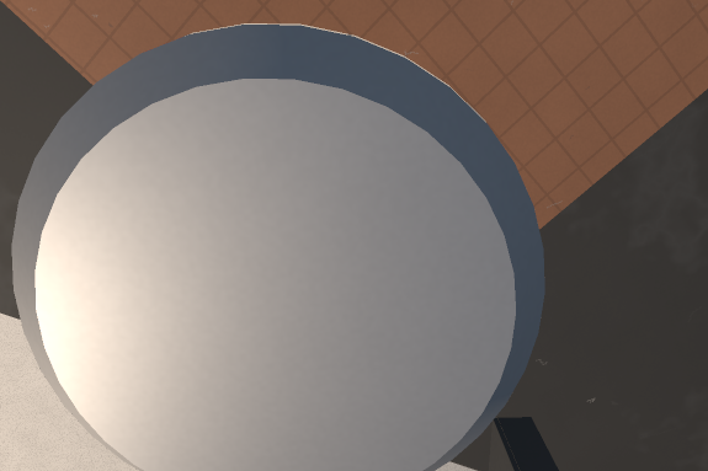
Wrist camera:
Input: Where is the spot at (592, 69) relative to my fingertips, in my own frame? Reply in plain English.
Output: About 7.1 cm to the right, 9.3 cm up and 6.0 cm forward.
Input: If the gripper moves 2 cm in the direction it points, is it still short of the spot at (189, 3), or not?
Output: Yes.
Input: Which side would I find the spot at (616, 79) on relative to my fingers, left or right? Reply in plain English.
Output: Looks like right.
